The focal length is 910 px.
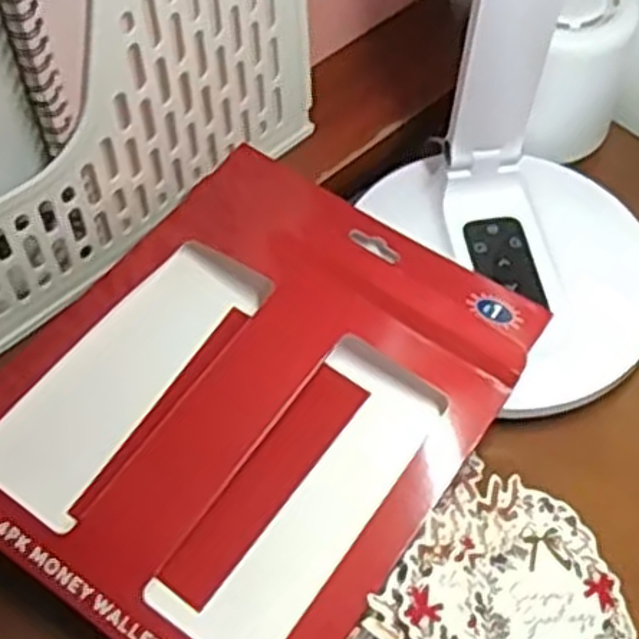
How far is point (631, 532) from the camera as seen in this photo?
0.405 metres

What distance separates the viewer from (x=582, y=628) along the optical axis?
0.371m

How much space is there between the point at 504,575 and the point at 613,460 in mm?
89

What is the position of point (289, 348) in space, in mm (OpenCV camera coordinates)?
(-14, 13, 413)

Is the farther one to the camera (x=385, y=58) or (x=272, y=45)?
(x=385, y=58)

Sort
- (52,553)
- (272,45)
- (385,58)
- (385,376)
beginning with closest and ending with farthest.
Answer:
1. (52,553)
2. (385,376)
3. (272,45)
4. (385,58)

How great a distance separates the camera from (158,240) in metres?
0.455

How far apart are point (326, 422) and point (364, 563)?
0.221 feet

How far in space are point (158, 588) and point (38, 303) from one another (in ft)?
0.514

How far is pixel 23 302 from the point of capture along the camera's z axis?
1.454ft

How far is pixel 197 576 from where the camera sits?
382mm

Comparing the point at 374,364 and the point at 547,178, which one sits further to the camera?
the point at 547,178

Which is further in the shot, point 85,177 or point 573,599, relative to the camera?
point 85,177

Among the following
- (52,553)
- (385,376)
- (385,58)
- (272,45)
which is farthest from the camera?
(385,58)

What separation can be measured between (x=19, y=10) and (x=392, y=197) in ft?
0.719

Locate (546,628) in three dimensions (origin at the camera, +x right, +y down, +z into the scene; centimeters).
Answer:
(9.3, 12.7, 36.7)

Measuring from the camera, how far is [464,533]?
38.1 cm

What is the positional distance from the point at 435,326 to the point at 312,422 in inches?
2.89

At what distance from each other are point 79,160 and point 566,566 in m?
0.276

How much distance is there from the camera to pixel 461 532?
0.381 m

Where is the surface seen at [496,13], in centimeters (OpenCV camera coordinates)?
(7.6, -13.1, 38.5)

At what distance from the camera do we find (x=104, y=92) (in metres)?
0.393

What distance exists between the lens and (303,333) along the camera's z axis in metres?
0.415
